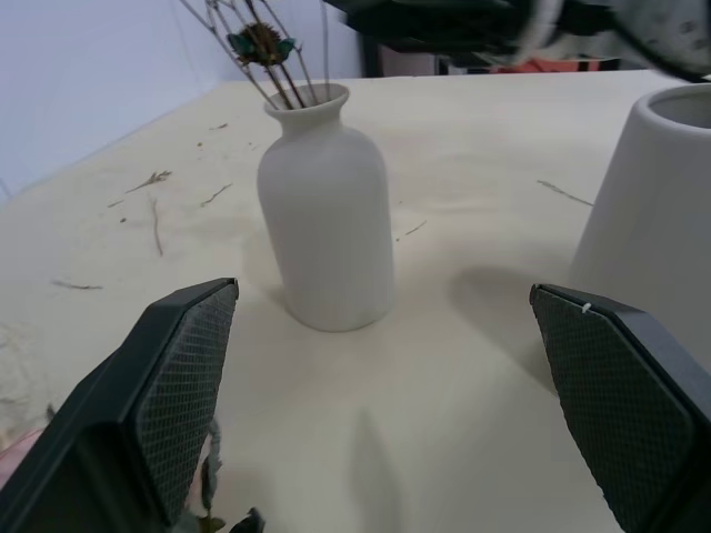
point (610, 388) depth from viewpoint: 7.3 centimeters
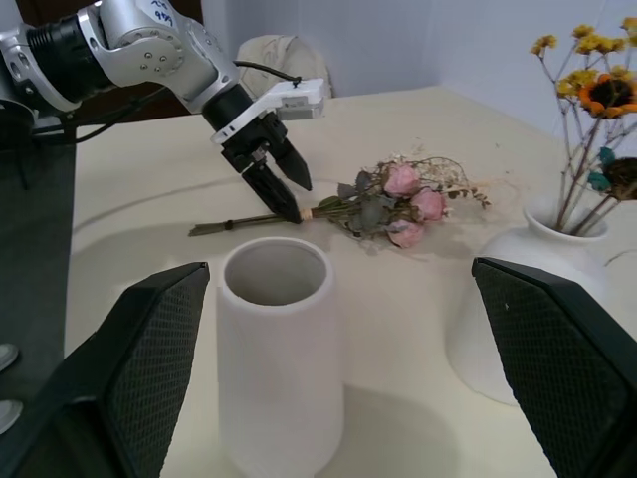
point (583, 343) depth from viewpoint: 6.3 centimeters
